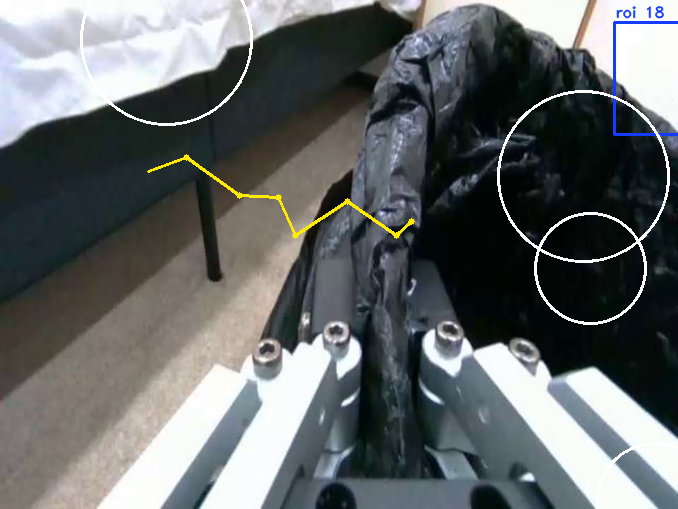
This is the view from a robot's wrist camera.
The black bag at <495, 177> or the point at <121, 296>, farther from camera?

The point at <121, 296>.

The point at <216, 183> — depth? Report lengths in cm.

Approximately 88.8 cm.

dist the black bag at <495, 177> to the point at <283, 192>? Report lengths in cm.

Approximately 75.6 cm.

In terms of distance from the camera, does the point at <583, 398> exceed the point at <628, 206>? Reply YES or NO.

NO.

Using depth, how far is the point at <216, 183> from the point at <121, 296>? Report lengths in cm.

Approximately 33.6 cm.

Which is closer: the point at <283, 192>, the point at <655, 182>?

The point at <655, 182>.

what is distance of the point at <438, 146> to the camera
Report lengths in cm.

Approximately 14.4 cm.

